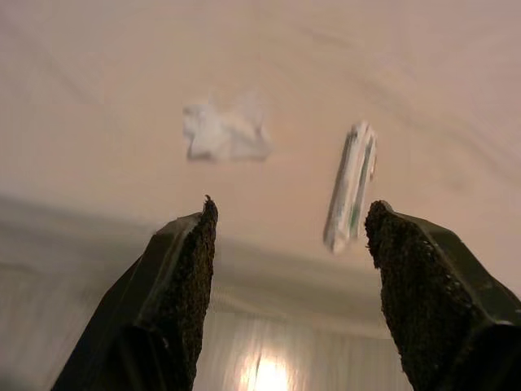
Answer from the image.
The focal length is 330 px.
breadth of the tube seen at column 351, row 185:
3.1 centimetres
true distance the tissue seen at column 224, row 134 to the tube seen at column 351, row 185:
12.9 centimetres
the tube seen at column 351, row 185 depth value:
30.7 centimetres
